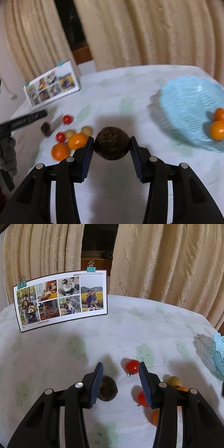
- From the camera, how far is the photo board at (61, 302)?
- 26.9cm
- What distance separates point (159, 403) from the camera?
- 6.0cm
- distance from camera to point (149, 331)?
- 29.6cm
